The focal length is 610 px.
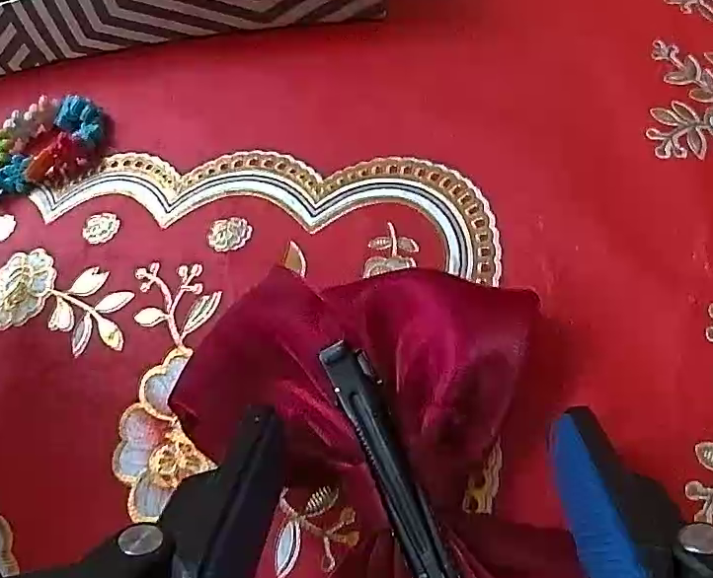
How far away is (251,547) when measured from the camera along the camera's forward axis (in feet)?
0.291

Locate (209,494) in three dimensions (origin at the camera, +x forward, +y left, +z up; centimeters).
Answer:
(8.9, 2.3, -3.2)

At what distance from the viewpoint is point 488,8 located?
0.662ft

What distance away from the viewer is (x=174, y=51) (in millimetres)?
214

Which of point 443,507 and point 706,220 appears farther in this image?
point 706,220

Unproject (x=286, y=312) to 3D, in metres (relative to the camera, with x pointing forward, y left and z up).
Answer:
(0.135, 0.016, -0.005)

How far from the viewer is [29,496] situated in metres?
0.137

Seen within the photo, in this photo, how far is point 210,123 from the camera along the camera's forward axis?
0.190 metres

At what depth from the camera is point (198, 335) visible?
0.154 m

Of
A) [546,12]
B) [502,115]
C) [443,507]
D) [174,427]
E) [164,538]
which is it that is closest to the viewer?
[164,538]

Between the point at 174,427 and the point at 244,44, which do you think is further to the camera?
the point at 244,44

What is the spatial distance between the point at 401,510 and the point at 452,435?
0.020 metres

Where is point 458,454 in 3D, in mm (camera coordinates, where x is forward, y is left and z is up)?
(120, -20, -34)

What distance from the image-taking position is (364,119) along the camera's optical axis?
0.181 metres

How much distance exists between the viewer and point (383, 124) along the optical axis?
0.179 meters

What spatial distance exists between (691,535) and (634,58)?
0.164 m

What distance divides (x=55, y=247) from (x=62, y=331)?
0.031 metres

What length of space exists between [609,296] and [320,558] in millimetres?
92

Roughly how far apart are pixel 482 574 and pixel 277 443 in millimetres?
44

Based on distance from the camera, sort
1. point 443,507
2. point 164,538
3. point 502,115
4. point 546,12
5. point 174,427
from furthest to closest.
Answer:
point 546,12
point 502,115
point 174,427
point 443,507
point 164,538

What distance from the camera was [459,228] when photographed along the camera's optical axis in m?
0.157

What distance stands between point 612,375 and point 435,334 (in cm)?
4.5

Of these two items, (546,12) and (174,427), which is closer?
(174,427)
